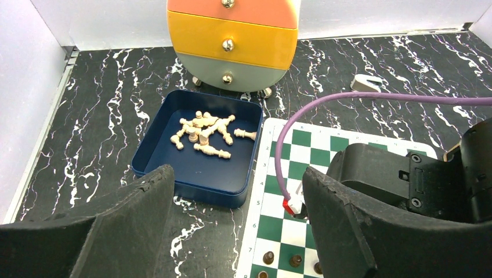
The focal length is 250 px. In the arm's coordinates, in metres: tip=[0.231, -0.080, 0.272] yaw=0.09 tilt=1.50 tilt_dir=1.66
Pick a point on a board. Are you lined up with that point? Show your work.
Board: pixel (279, 234)
Spot straight below the gripper: (232, 258)
Gap right in the image ≈ 0.071 m
Gap up in the image ≈ 0.035 m
Image right, in the arm's axes = (cos(yaw), sin(yaw)) = (cos(0.09), sin(0.09)) = (0.996, 0.090)
Image up, in the arm's axes = (-sin(yaw), cos(yaw)) = (-0.090, 0.996)
Move = gap right · image right + gap up · image up = 0.071 · (0.996, 0.090) + 0.035 · (-0.090, 0.996) = (0.068, 0.041) m
Target = tip + move = (0.231, -0.080) + (0.068, 0.041) = (0.299, -0.039) m
Distance to move = √(0.068² + 0.041²) = 0.079 m
Lined up (within 0.02 m)? 0.079 ≥ 0.02, so no
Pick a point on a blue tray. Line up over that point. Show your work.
Blue tray: pixel (212, 178)
Spot straight below the gripper: (232, 258)
Gap right in the image ≈ -0.037 m
Gap up in the image ≈ 0.128 m
Image right, in the arm's axes = (cos(yaw), sin(yaw)) = (cos(0.09), sin(0.09)) = (0.996, 0.090)
Image up, in the arm's axes = (-sin(yaw), cos(yaw)) = (-0.090, 0.996)
Move = gap right · image right + gap up · image up = -0.037 · (0.996, 0.090) + 0.128 · (-0.090, 0.996) = (-0.048, 0.124) m
Target = tip + move = (0.231, -0.080) + (-0.048, 0.124) = (0.183, 0.044) m
Distance to move = √((-0.048)² + 0.124²) = 0.133 m
Lined up to begin with (within 0.02 m)? 0.133 ≥ 0.02, so no
